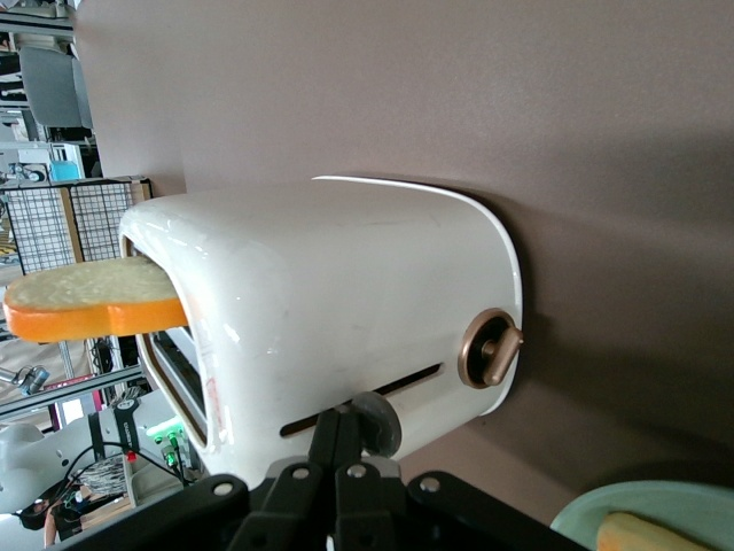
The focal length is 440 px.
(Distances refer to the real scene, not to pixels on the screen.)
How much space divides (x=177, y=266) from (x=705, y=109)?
21.0cm

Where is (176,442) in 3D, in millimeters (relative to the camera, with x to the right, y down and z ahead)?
(-469, 398, 1051)

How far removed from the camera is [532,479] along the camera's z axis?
0.259 meters

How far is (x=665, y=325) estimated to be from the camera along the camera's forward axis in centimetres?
18.5

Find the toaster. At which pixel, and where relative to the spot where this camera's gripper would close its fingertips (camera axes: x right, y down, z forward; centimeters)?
[344,309], offset (0.0, -4.1, 0.9)

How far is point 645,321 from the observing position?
19.2cm

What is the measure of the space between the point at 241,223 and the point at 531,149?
0.144 m

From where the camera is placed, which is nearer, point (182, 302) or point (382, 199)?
point (182, 302)

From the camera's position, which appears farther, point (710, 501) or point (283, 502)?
point (710, 501)

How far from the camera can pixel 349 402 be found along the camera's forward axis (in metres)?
0.165

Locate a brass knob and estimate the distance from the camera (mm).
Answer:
(487, 348), 207 mm

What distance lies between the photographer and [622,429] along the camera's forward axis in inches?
8.24

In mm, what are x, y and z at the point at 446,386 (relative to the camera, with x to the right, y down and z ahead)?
(34, 50, 200)

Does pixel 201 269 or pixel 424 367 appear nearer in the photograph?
pixel 201 269

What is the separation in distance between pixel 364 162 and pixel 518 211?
5.36 inches

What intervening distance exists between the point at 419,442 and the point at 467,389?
0.034 m

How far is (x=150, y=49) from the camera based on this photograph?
0.719 metres

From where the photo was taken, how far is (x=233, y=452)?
163 millimetres

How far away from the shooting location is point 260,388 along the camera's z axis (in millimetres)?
150
